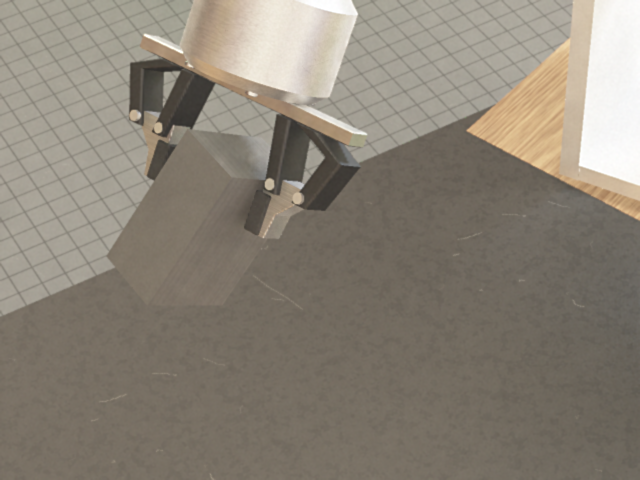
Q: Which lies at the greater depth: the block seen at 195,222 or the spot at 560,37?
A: the spot at 560,37
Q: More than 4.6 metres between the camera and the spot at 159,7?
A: no
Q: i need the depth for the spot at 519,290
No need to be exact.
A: about 1.17 metres
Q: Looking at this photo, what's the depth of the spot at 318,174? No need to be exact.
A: about 0.70 metres
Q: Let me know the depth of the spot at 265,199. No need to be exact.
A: about 0.71 metres
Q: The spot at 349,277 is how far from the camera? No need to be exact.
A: about 1.18 metres
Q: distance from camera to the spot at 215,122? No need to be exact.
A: about 2.31 metres
